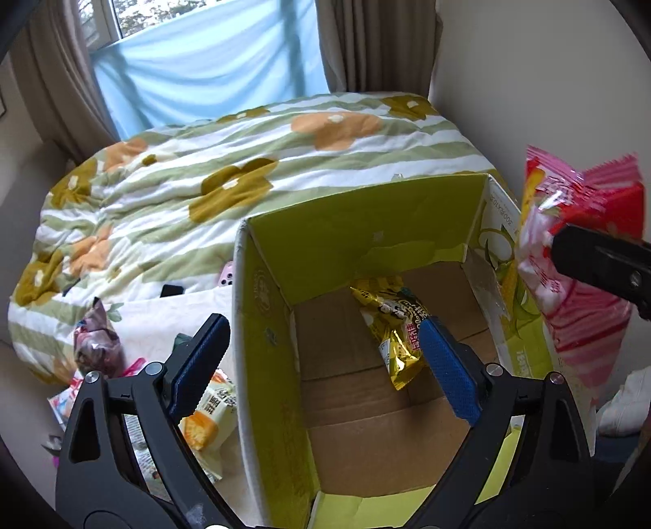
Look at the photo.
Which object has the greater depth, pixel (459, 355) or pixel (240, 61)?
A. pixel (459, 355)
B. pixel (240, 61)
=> B. pixel (240, 61)
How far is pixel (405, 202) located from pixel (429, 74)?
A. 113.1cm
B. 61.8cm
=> A. 113.1cm
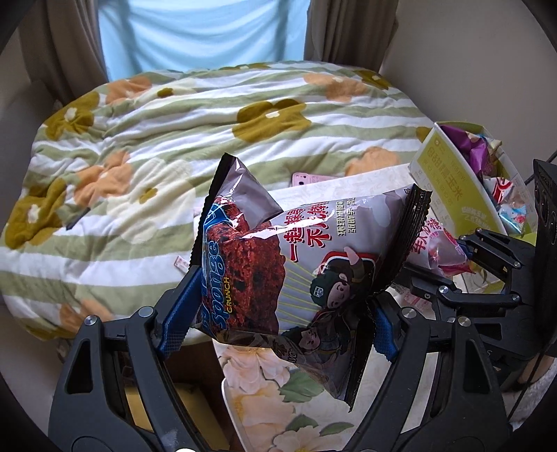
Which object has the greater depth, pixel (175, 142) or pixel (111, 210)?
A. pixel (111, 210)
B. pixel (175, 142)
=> B. pixel (175, 142)
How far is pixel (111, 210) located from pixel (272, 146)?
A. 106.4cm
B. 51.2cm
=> B. 51.2cm
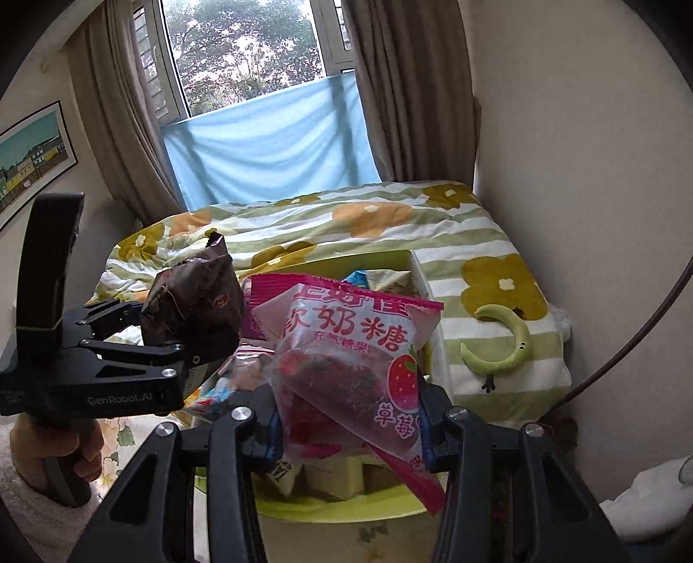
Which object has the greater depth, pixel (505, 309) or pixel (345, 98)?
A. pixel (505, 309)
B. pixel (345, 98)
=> B. pixel (345, 98)
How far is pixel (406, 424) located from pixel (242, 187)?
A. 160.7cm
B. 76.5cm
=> A. 160.7cm
